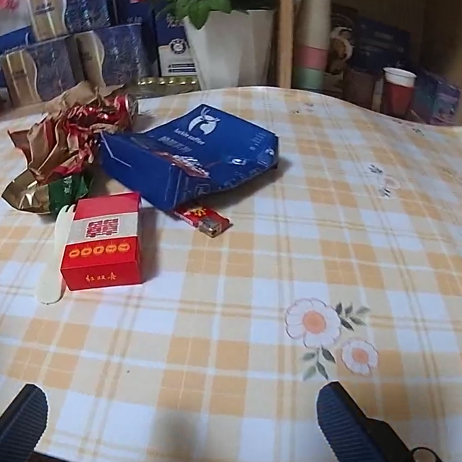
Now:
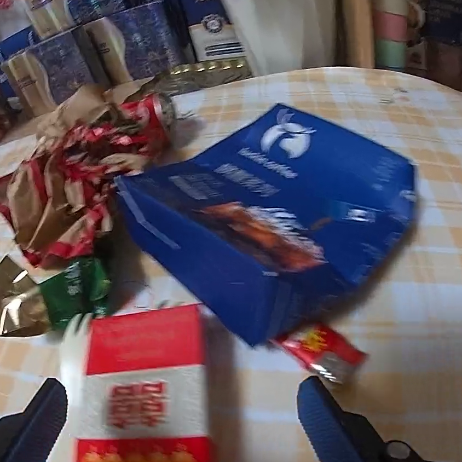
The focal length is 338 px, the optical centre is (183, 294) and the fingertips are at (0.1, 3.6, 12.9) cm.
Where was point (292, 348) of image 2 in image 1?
[187, 215]
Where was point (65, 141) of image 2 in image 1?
[67, 113]
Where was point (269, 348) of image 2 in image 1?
[176, 219]
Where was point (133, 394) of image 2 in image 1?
[100, 224]
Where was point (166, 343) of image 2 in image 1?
[120, 205]
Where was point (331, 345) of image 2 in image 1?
[208, 214]
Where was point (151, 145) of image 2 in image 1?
[121, 121]
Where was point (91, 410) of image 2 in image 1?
[76, 233]
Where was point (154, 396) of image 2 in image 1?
[112, 223]
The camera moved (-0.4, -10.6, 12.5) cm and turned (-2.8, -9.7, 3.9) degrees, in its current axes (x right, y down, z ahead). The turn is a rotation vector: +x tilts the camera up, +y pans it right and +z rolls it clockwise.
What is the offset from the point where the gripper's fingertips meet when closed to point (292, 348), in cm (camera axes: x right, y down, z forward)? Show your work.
In image 1: (187, 215)
Lens distortion: small
With the camera's turn undone = (187, 215) rotated by (2.8, 9.7, -3.9) degrees = (239, 194)
Parallax in y = 194 − 348 = -154 px
Pixels from centre = 194 − 294 = -100 px
Depth = (focal length × move down − pixels from centre × move ahead) / parallax = (338 × (-10.6) − (-100) × 12.5) / (-154) = (-3582.8 − (-1250)) / (-154) = -2332.8 / (-154) = 15.1 cm
Right of the camera ≈ 5.1 cm
Down from the camera ≈ 2.5 cm
From the fingertips = (right, down, depth) − fingertips = (5.1, 2.5, 15.1) − (0.1, 3.6, 12.9) = (5.0, -1.1, 2.2) cm
Between the fingers? no
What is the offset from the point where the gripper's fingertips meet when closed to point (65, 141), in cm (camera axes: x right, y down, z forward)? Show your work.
In image 1: (67, 113)
Lens distortion: too large to triangulate
Depth by eye ≈ 21.8 cm
Right of the camera ≈ -8.7 cm
Down from the camera ≈ -11.1 cm
From the fingertips = (right, down, depth) − fingertips = (-8.7, -11.1, 21.8) − (0.1, 3.6, 12.9) = (-8.8, -14.7, 8.9) cm
Between the fingers? no
